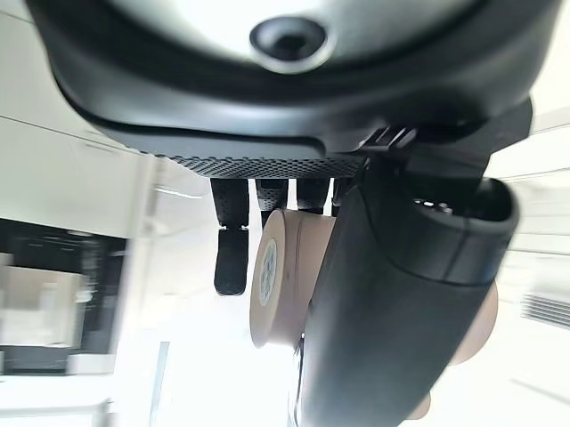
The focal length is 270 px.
Q: the depth at the surface at (x=352, y=262)?
A: 2.8 inches.
Q: the depth at the surface at (x=387, y=269)?
A: 2.5 inches.
Q: the depth at the surface at (x=240, y=205)?
A: 5.7 inches.
Q: the depth at the surface at (x=363, y=197)?
A: 2.7 inches.
Q: the depth at the surface at (x=380, y=130)?
A: 2.3 inches.
Q: the depth at the surface at (x=222, y=89)?
A: 2.0 inches.
Q: I need the actual distance from the surface at (x=352, y=262) to the surface at (x=240, y=205), not the on-screen one.
A: 3.5 inches.
Q: What distance separates the surface at (x=355, y=149) from the camera?
A: 2.5 inches.
